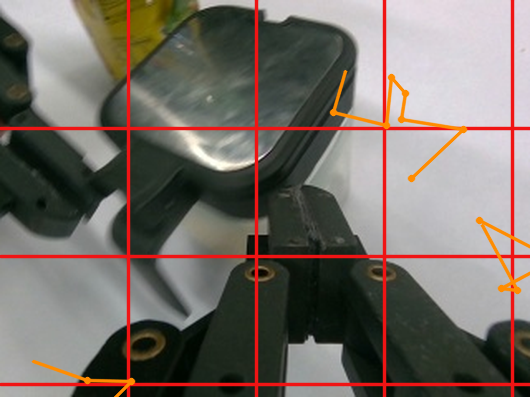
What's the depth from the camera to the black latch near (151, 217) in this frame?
approximately 105 millimetres

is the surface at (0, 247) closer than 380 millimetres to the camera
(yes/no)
yes

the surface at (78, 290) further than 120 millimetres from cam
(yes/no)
yes

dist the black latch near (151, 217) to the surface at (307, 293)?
approximately 53 millimetres

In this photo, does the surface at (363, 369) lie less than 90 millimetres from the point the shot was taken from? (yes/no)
yes

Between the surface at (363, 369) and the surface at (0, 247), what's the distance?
approximately 229 millimetres

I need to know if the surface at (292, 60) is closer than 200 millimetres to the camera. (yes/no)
yes

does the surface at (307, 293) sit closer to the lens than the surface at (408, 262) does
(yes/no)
yes

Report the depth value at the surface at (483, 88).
approximately 208 millimetres

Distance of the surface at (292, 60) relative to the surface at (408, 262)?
approximately 103 millimetres

